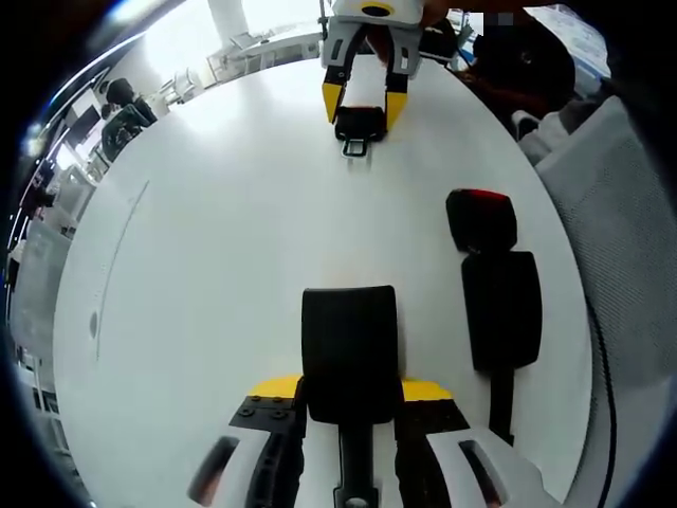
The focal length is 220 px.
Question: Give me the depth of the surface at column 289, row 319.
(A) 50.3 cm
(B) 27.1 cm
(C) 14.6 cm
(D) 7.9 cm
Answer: (C) 14.6 cm

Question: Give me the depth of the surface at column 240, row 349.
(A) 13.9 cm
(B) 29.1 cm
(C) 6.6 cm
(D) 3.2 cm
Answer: (A) 13.9 cm

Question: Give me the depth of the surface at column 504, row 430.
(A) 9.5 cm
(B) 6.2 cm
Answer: (A) 9.5 cm

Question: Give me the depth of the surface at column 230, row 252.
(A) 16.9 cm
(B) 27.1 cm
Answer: (A) 16.9 cm

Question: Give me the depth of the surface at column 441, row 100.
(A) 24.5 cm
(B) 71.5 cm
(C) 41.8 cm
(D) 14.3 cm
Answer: (A) 24.5 cm

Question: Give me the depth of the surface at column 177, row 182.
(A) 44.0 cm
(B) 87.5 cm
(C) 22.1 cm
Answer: (C) 22.1 cm

